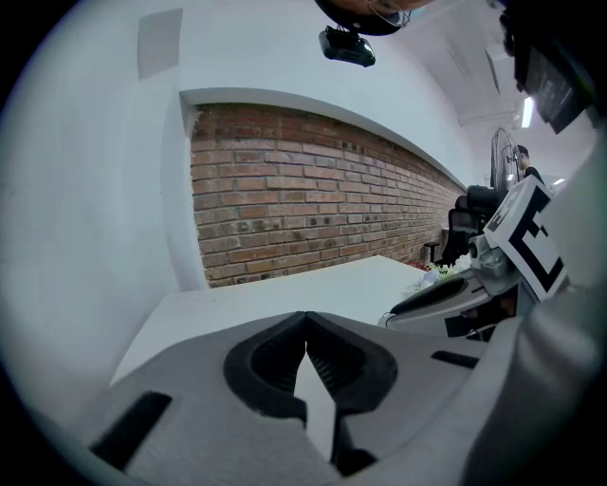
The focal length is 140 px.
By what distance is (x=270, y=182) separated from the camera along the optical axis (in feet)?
1.882

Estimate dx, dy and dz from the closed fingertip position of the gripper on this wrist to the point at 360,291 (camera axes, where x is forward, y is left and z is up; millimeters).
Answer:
(234, -138, -74)

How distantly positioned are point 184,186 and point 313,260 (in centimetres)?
64.5

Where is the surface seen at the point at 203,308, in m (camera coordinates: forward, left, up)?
(0.284, 0.240, -0.157)

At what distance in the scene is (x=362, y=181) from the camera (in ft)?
2.534

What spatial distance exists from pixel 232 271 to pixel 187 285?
0.206m

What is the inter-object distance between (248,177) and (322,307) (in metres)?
0.539

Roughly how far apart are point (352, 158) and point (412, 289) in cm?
72.9

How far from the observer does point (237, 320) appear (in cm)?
25.7

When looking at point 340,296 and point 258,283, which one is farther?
point 258,283

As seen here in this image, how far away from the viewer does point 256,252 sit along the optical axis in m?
0.599

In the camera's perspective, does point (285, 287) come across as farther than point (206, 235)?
No

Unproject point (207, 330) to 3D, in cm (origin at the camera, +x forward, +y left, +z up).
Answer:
(21.9, 18.6, -17.0)

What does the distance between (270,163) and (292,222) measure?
275 millimetres

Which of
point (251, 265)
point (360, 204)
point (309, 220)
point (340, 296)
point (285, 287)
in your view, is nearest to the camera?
point (340, 296)

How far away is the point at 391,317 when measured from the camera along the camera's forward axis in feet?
0.442

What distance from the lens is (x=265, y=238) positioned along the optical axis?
604 millimetres

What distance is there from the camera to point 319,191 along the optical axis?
67.1 cm

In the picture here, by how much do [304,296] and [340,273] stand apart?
0.164 metres

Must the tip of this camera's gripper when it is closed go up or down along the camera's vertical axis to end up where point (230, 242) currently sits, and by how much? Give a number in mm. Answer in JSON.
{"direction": "up", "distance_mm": 53}

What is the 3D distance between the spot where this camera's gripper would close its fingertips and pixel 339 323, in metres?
0.028

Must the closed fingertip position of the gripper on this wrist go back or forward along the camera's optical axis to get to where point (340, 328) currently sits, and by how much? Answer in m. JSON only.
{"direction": "back", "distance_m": 0.032}

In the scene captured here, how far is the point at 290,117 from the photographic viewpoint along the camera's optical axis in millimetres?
546

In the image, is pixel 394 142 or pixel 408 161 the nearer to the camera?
pixel 394 142

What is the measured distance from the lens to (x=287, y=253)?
0.659 metres

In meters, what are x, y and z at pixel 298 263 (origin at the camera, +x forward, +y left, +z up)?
(0.690, 0.028, -0.102)

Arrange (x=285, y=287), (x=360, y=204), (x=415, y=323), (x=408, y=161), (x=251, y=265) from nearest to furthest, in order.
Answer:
(x=415, y=323) < (x=285, y=287) < (x=251, y=265) < (x=360, y=204) < (x=408, y=161)
